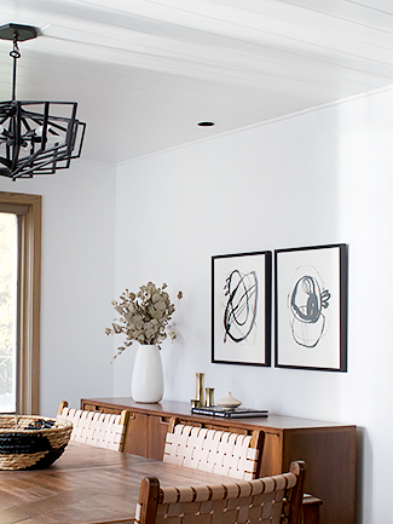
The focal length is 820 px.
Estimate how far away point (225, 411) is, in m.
4.266
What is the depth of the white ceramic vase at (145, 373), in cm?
512.1
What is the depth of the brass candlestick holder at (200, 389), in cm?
460.4
